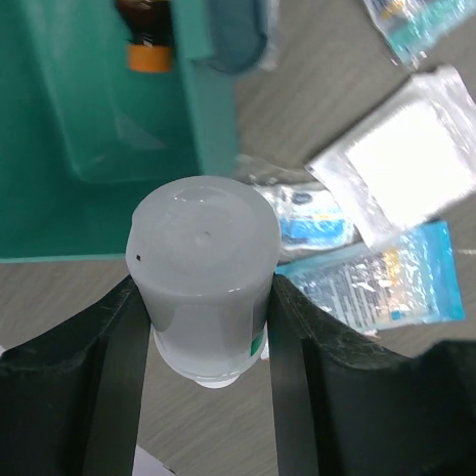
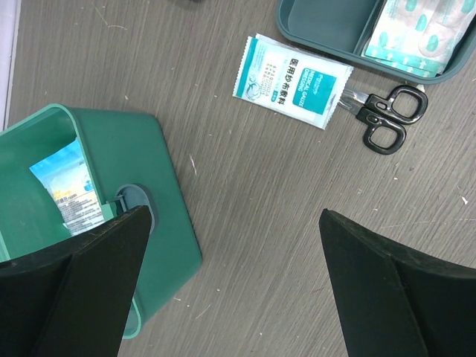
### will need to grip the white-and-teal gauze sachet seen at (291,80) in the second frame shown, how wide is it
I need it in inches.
Approx. 2.3 inches.

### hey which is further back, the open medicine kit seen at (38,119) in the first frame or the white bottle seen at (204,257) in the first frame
The open medicine kit.

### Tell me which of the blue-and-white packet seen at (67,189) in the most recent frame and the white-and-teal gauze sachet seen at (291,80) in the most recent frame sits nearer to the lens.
The white-and-teal gauze sachet.

